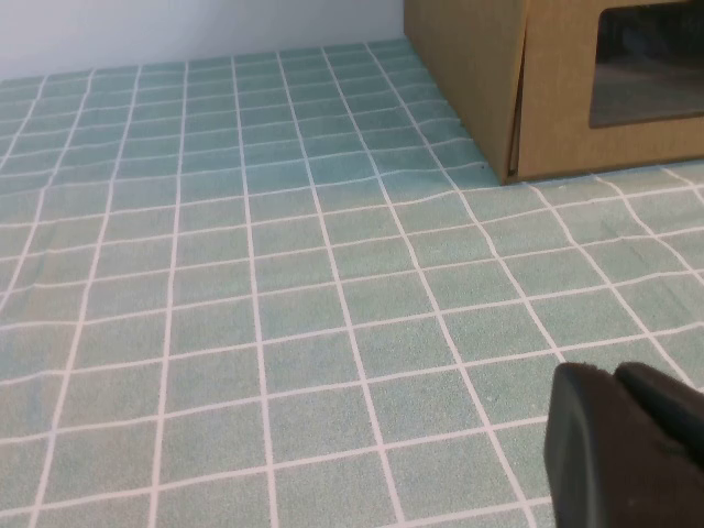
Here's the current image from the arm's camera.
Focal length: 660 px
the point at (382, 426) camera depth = 29.2 centimetres
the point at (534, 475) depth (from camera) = 26.7 centimetres
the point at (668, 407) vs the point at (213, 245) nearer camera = the point at (668, 407)
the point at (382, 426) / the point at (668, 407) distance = 20.4 centimetres
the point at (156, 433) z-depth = 29.6 centimetres
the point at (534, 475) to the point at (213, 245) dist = 23.8 centimetres
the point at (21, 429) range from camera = 30.3 centimetres
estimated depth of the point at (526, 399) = 29.9 centimetres
